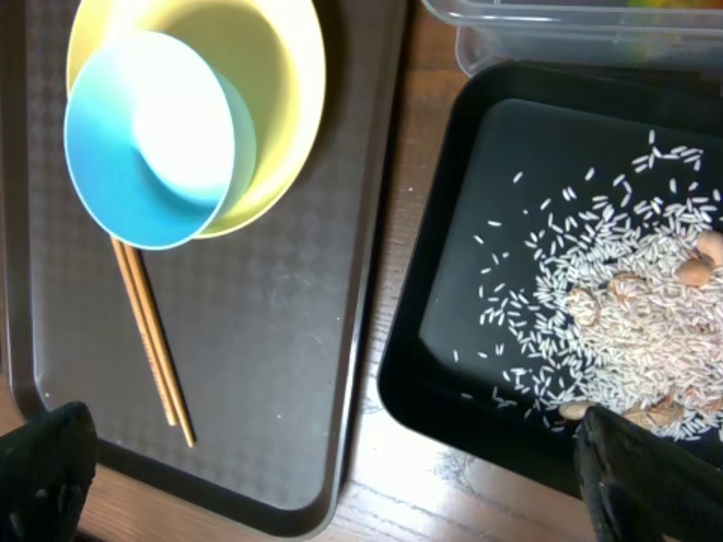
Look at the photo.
In my own camera frame, to point at the yellow plate at pixel <255, 36> I have to go up.
Reaching the black tray at pixel <526, 106> means the fingers travel 0.098 m to the right, 0.044 m up and 0.187 m forward.
Projected onto the approach axis, the distance from the fingertips to the yellow plate at pixel <255, 36> comes to 0.246 m.
